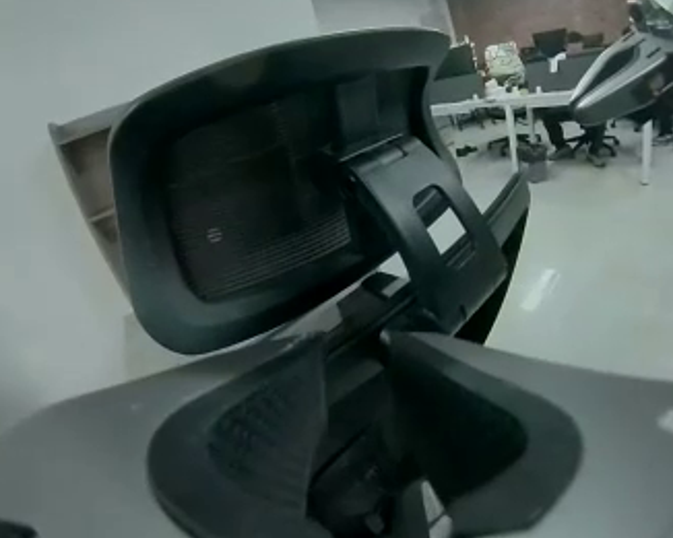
[request] Tell me which of the point at (341, 7) and the point at (232, 13) sits nearer to the lens.
[reply] The point at (232, 13).
[request] What is the depth value of the point at (562, 87)? [m] A rough figure will do.
[reply] Approximately 1.8 m.
[request] What's the front-to-back distance from the point at (71, 295) to the point at (465, 60), relative to the camera? [m] A rough figure will do.
[reply] Approximately 1.5 m.
[request] Say the depth of the point at (558, 192). [m] A rough figure will do.
[reply] Approximately 2.2 m.
[request] Quick one: depth of the point at (482, 85)? [m] A rough figure will do.
[reply] Approximately 2.4 m.
[request] Could you work out the distance between the point at (232, 13) and the point at (465, 60)? [m] A rough figure will do.
[reply] Approximately 2.5 m.
